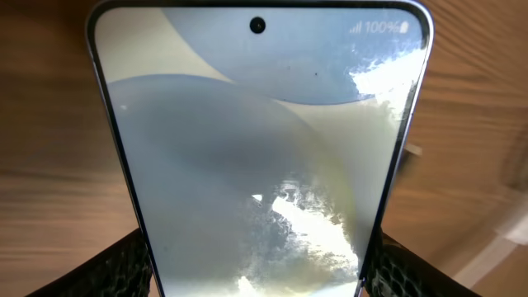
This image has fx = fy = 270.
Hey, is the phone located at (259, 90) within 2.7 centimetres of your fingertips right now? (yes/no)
No.
